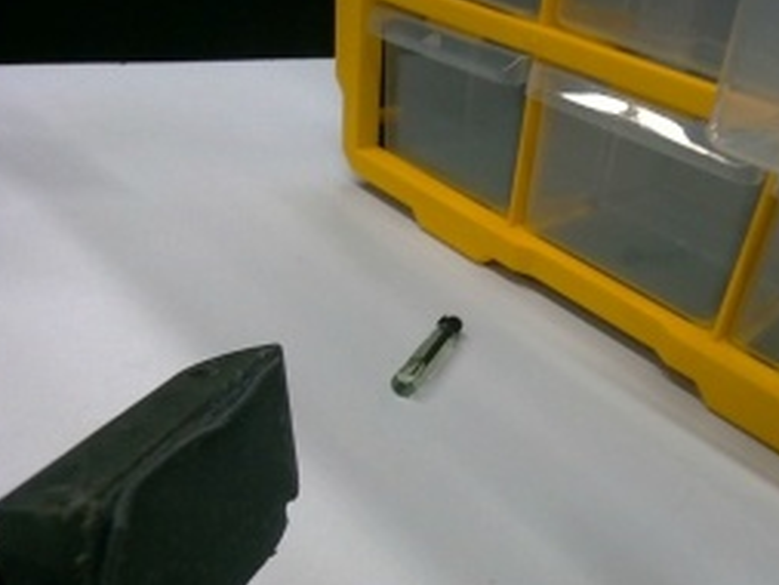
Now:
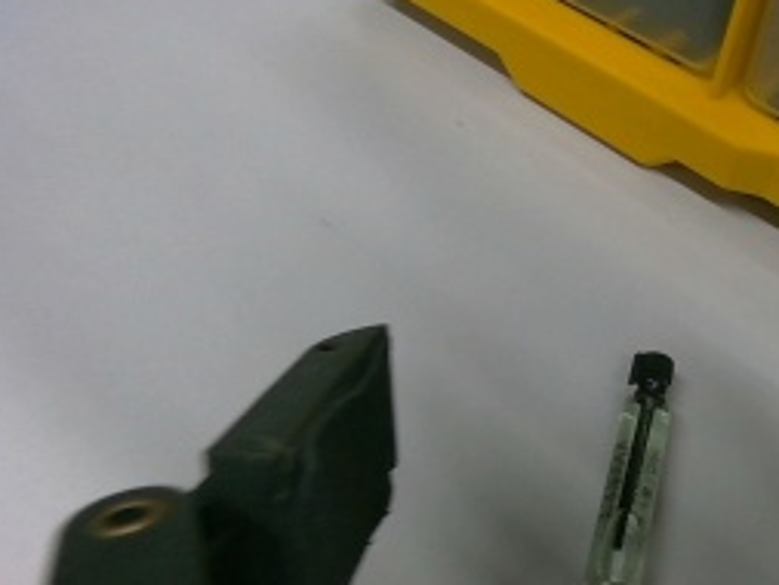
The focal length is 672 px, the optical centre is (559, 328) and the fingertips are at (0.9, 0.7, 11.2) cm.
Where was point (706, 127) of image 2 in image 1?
[503, 237]
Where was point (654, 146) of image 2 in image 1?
[482, 250]
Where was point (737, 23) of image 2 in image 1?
[517, 188]
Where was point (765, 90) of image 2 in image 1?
[538, 227]
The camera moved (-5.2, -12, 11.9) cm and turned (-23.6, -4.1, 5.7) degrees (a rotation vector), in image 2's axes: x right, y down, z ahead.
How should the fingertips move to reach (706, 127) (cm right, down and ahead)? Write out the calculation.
Match in image 1: (503, 237)
Lens distortion: small
With the camera's turn undone = (503, 237) rotated by (23.6, 4.1, -5.7) degrees = (521, -74)
Parallax in y = -74 - 127 = -201 px
Pixels from centre = -74 - 328 = -402 px
Depth = (focal length * move down - pixels from centre * move ahead) / parallax = (672 * (-12) - (-402) * 11.9) / (-201) = (-8064 - (-4783.8)) / (-201) = -3280.2 / (-201) = 16.3 cm
Right of the camera = (x - centre x) * depth / focal length = (706 - 559) * 16.3 / 672 = 3.6 cm
Down from the camera = (y - centre y) * depth / focal length = (127 - 328) * 16.3 / 672 = -4.9 cm
Offset = (right, down, depth) - fingertips = (3.6, -4.9, 16.3) - (0.9, 0.7, 11.2) = (2.7, -5.6, 5.1) cm
Between the fingers? no
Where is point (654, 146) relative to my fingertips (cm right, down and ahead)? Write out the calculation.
Match in image 1: (482, 250)
Lens distortion: small
With the camera's turn undone = (482, 250) rotated by (23.6, 4.1, -5.7) degrees = (500, -54)
Parallax in y = -54 - 146 = -200 px
Pixels from centre = -54 - 328 = -382 px
Depth = (focal length * move down - pixels from centre * move ahead) / parallax = (672 * (-12) - (-382) * 11.9) / (-200) = (-8064 - (-4545.8)) / (-200) = -3518.2 / (-200) = 17.6 cm
Right of the camera = (x - centre x) * depth / focal length = (654 - 559) * 17.6 / 672 = 2.5 cm
Down from the camera = (y - centre y) * depth / focal length = (146 - 328) * 17.6 / 672 = -4.8 cm
Offset = (right, down, depth) - fingertips = (2.5, -4.8, 17.6) - (0.9, 0.7, 11.2) = (1.6, -5.5, 6.4) cm
Between the fingers? no
